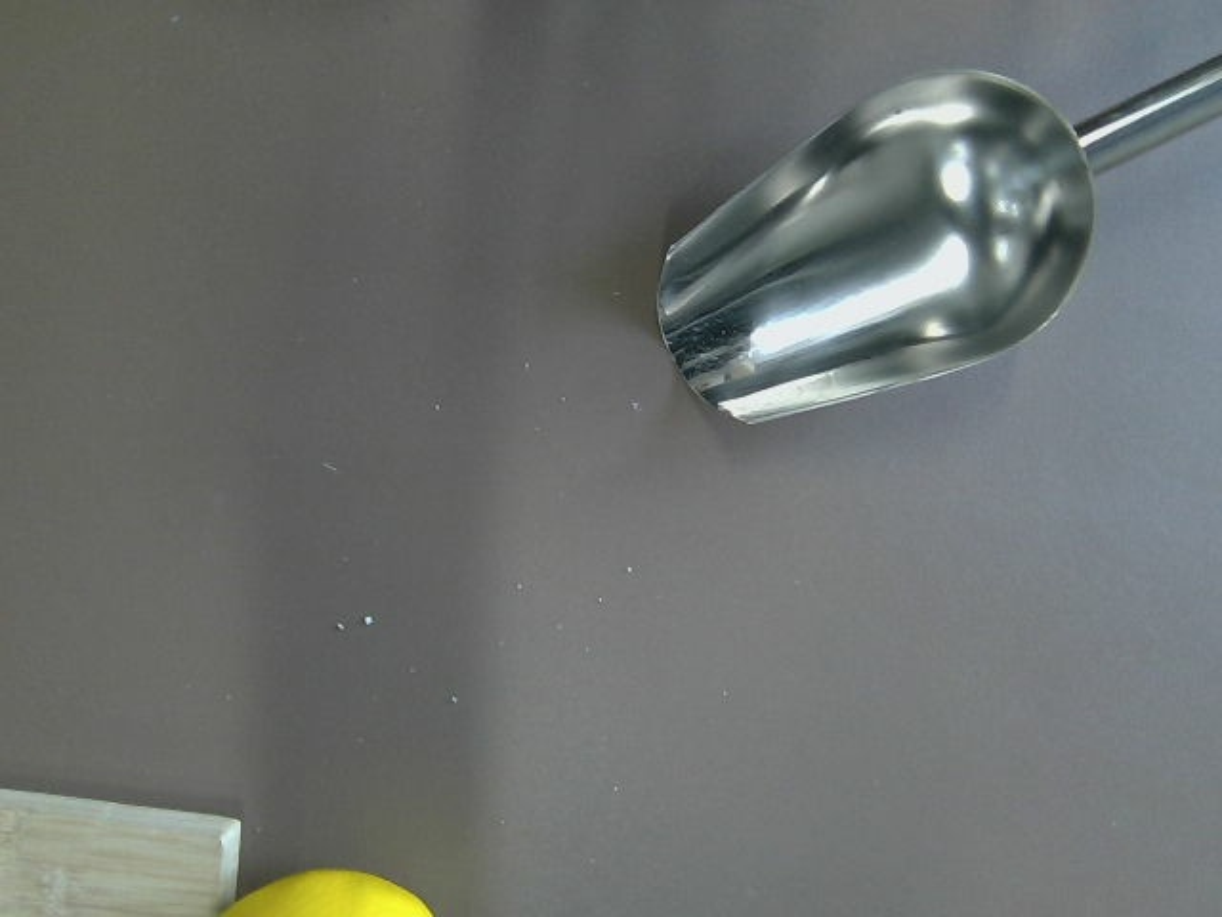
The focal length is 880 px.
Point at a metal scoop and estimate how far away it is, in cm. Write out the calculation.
Pixel: (879, 241)
Opposite edges: (885, 93), (1016, 341)
Span in the image = √((1016 − 885)² + (341 − 93)²) = 280 px
True span ≈ 9.5 cm
Distance from the camera = focal length × true span / span in the image = 880 × 9.5 / 280 = 29.9 cm
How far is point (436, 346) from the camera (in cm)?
33.4
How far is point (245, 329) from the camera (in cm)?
33.3
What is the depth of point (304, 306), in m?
0.33
